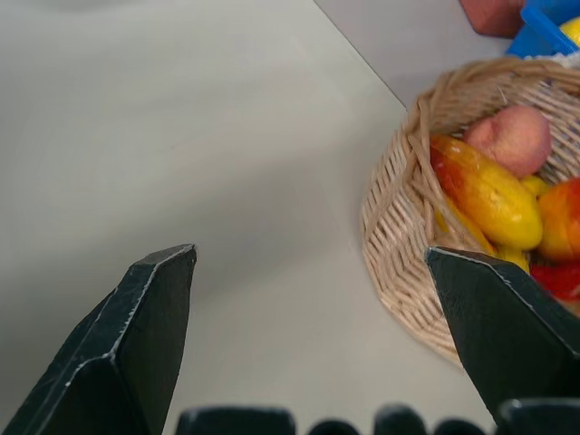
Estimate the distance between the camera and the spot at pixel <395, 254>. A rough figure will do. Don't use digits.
twenty-two centimetres
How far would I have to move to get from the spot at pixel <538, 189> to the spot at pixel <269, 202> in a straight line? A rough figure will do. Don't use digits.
twenty-one centimetres
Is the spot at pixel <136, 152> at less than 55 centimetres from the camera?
yes
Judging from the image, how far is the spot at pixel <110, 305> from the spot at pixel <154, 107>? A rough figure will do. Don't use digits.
twenty-six centimetres
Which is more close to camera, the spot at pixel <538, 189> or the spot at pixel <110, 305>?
the spot at pixel <110, 305>
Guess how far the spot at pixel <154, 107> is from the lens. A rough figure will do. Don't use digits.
twenty-nine centimetres
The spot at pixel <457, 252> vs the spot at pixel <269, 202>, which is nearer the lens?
the spot at pixel <457, 252>
